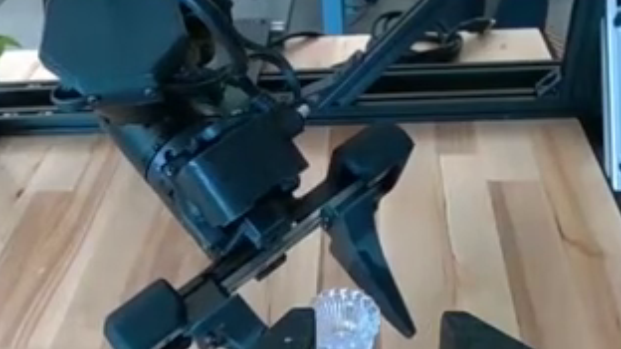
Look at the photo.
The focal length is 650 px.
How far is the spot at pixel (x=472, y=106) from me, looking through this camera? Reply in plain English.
Looks like 60.9cm.
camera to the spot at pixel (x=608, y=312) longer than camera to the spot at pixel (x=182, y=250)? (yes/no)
no
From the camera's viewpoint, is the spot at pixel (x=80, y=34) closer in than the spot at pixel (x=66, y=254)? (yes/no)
yes
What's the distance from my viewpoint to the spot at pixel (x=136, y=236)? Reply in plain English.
Depth: 51.6cm.
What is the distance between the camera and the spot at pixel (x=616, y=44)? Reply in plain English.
About 53.5cm from the camera.
